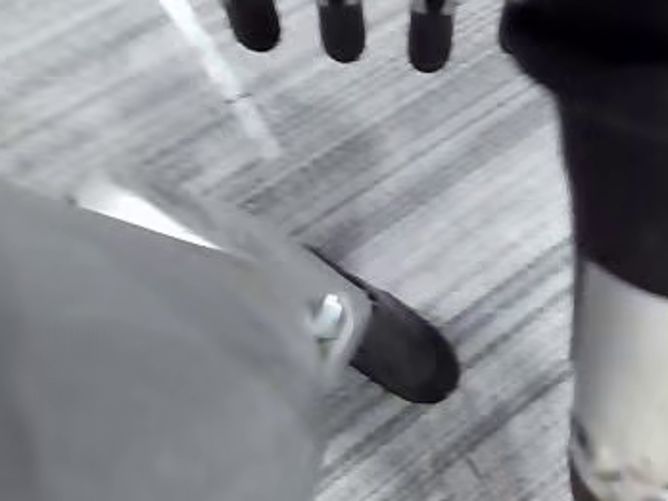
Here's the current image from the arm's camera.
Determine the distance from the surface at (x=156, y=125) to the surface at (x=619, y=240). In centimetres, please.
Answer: 48.2
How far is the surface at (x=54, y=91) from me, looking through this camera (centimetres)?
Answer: 49.9
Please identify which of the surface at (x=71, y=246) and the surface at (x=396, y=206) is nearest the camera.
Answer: surface at (x=71, y=246)
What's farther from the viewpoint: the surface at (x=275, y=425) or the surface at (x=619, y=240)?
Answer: surface at (x=275, y=425)
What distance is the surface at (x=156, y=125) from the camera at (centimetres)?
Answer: 50.2
